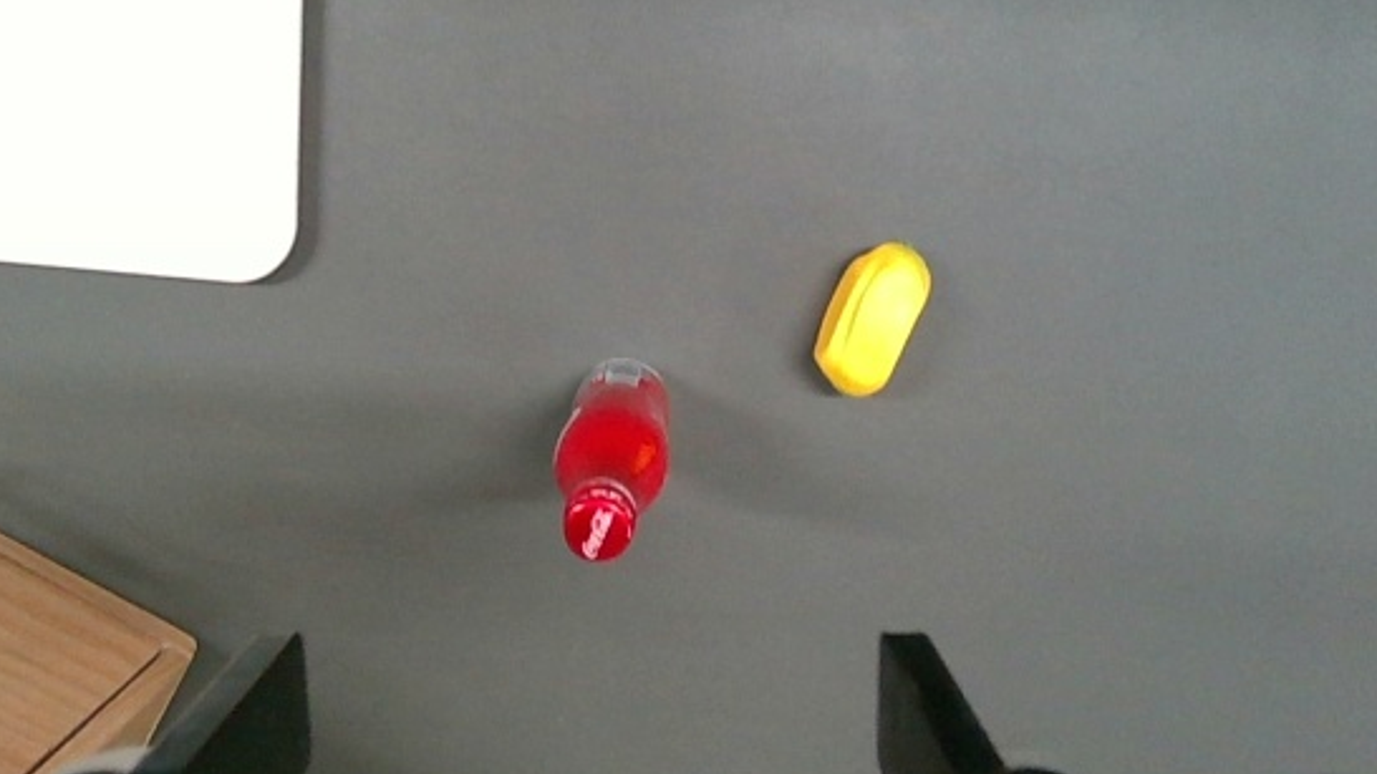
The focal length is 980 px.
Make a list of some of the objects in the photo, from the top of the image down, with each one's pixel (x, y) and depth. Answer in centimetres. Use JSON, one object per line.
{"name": "yellow block", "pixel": [871, 316], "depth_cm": 49.7}
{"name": "red bottle", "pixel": [611, 457], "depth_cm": 40.8}

